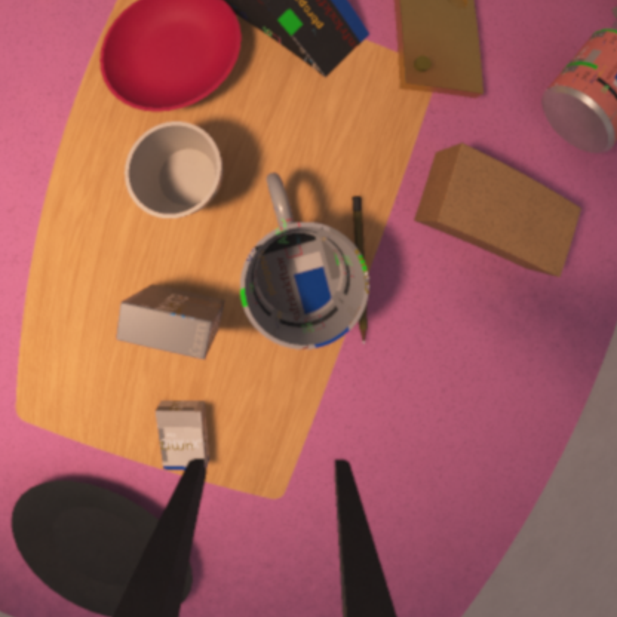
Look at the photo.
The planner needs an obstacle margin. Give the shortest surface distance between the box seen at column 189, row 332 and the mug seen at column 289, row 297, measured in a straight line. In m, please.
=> 0.021
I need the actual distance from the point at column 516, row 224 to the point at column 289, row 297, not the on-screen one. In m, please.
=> 0.184
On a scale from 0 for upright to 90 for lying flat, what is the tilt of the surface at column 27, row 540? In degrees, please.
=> 65
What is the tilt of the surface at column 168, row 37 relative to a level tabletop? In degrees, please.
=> 0
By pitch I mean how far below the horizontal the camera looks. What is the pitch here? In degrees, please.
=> 77
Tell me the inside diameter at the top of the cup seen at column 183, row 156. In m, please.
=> 0.060
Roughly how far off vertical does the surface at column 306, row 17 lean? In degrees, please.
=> 50
